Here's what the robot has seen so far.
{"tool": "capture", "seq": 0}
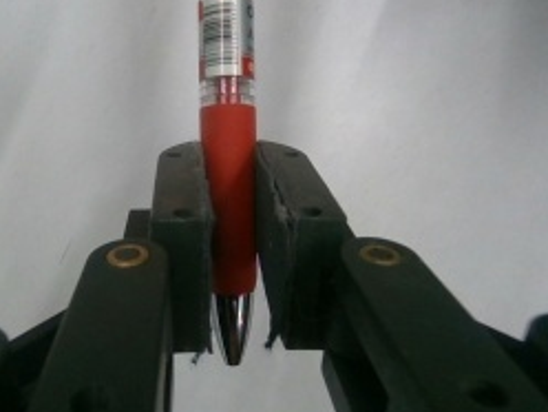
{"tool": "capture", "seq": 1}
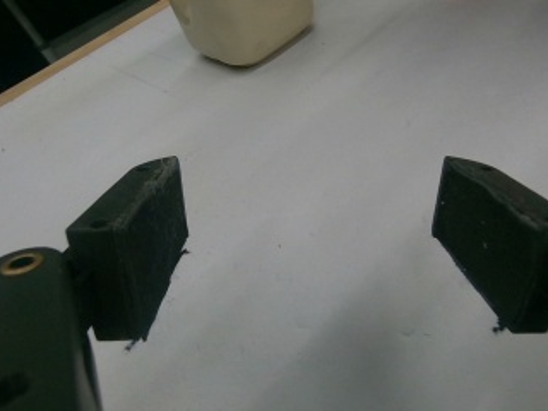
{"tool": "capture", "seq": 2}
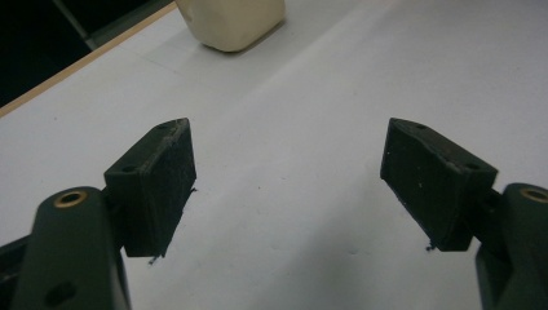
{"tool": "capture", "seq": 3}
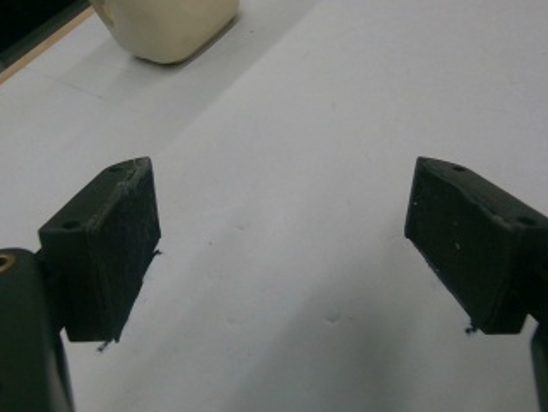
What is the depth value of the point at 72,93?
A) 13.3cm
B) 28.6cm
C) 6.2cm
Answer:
B)
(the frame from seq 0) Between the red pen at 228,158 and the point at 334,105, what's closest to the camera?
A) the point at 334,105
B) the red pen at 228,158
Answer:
B)
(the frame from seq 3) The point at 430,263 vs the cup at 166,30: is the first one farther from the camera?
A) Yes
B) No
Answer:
B)
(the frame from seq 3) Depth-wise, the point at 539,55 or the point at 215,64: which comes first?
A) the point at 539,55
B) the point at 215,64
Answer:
A)
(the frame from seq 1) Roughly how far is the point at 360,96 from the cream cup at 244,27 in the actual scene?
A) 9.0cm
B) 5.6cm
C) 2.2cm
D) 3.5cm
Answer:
A)
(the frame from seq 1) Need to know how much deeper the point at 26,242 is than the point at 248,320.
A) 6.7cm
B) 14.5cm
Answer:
A)
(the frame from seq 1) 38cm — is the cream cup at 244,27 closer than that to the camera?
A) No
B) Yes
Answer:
B)
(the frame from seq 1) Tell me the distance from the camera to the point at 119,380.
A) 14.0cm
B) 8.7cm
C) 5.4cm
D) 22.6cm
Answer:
A)
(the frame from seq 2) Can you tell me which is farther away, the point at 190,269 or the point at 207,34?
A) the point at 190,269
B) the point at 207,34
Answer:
B)
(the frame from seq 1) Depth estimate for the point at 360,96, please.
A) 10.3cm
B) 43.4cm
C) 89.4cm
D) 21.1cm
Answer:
D)
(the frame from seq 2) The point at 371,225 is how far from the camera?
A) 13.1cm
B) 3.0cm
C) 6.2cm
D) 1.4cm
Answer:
A)
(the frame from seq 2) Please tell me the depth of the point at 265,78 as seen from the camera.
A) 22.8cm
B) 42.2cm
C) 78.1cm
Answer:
A)
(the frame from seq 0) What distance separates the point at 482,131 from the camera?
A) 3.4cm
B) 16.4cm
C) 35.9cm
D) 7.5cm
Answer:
B)
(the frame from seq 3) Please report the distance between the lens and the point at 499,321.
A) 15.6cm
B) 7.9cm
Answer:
B)
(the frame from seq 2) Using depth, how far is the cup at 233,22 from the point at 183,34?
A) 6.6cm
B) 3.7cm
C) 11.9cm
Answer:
C)
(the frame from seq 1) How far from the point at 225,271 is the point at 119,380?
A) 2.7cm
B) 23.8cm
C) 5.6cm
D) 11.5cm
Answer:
C)
